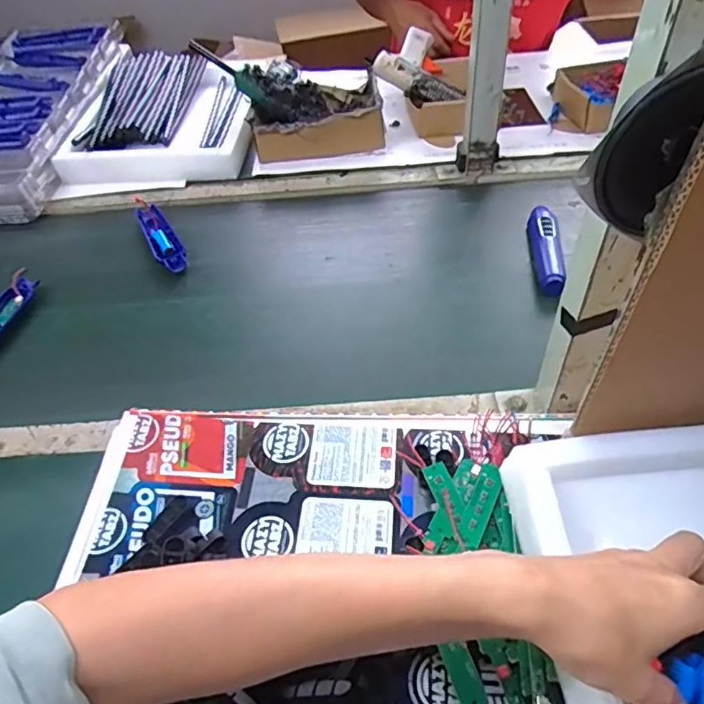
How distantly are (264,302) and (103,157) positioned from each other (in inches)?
16.18

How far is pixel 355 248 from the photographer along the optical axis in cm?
76.4

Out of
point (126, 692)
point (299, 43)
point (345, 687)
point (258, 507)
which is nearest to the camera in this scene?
point (126, 692)

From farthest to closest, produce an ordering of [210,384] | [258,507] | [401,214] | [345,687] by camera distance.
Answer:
[401,214], [210,384], [258,507], [345,687]

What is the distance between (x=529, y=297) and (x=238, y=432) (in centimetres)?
40.7

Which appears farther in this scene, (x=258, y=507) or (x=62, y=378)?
(x=62, y=378)

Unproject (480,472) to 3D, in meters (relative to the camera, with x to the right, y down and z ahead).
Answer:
(0.107, 0.100, 0.472)

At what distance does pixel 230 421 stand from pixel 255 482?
7.2 cm

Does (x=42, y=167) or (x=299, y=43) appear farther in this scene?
(x=299, y=43)

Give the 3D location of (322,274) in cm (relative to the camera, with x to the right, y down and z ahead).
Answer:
(-3.8, -9.8, 71.6)

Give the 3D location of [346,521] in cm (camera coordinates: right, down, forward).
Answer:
(-0.5, 14.4, 48.6)

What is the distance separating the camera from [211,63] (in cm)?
103.9

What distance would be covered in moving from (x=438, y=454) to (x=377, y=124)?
0.574 metres

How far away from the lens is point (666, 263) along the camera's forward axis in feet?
1.066

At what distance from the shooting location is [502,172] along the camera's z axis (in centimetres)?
85.6

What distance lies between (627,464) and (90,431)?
0.496m

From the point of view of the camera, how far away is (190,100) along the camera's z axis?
3.356 feet

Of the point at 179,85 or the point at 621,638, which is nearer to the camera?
the point at 621,638

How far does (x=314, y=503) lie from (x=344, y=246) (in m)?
0.388

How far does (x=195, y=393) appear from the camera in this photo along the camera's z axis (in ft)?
2.069

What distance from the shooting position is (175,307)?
72.4cm

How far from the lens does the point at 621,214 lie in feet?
1.070

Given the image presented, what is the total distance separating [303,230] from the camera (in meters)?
0.807
